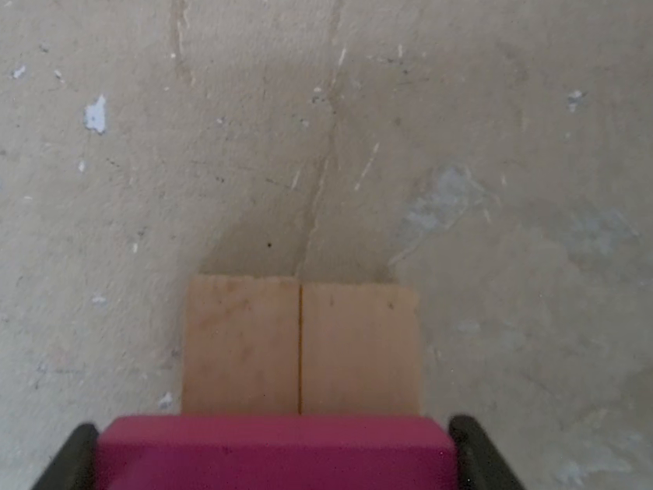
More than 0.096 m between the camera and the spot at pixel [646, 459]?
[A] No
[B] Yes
B
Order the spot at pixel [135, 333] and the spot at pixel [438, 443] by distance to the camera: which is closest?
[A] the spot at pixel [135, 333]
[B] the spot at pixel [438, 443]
B
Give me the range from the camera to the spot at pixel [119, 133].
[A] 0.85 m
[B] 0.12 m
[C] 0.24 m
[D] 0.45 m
B
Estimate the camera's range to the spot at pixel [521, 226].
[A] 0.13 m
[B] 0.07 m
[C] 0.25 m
A
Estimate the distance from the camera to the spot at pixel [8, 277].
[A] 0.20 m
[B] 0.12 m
B
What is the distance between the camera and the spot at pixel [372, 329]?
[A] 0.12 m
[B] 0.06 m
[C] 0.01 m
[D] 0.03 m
A
